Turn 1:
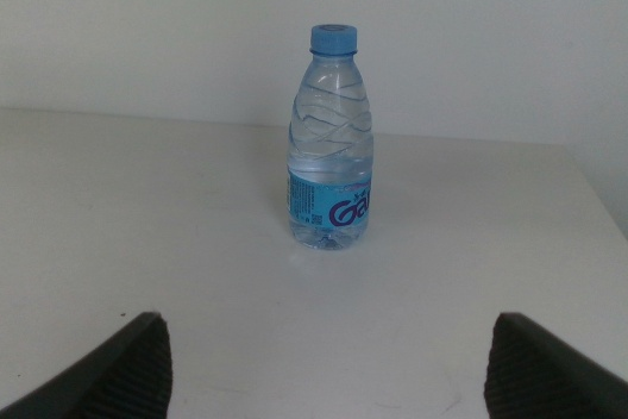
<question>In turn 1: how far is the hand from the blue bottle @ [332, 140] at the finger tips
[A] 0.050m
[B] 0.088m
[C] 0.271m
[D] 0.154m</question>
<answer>[C] 0.271m</answer>
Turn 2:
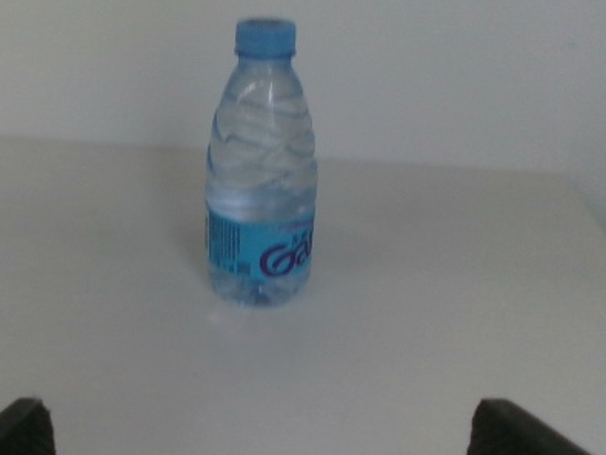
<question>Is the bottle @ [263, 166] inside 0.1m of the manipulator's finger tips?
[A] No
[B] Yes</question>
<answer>[A] No</answer>
